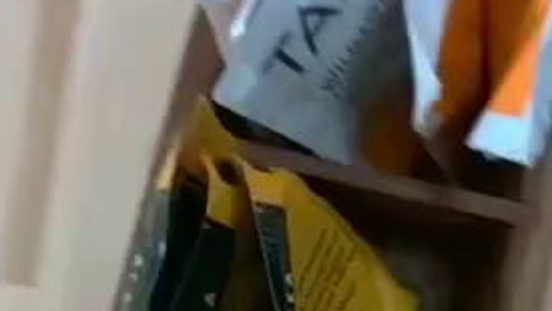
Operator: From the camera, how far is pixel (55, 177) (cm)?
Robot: 18.0 centimeters
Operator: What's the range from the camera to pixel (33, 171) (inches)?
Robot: 7.1 inches
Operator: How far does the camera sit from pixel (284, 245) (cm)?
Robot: 9.9 centimeters
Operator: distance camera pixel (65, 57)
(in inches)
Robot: 7.5 inches
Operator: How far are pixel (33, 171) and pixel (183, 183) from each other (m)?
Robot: 0.095 meters
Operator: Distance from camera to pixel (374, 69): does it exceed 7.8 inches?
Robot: no
